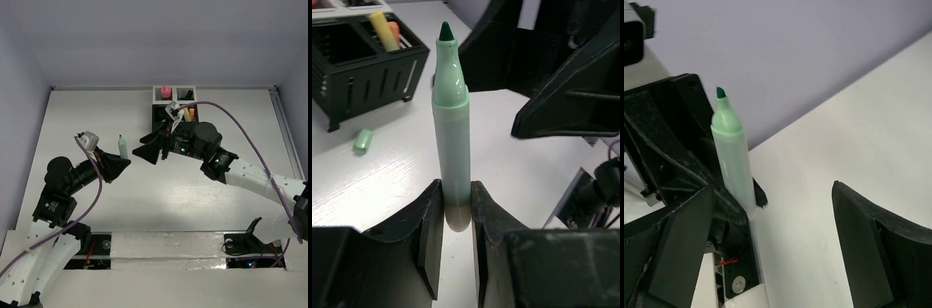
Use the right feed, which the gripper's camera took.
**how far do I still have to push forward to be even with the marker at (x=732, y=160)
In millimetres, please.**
23

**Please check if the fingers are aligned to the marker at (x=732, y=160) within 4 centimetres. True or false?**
True

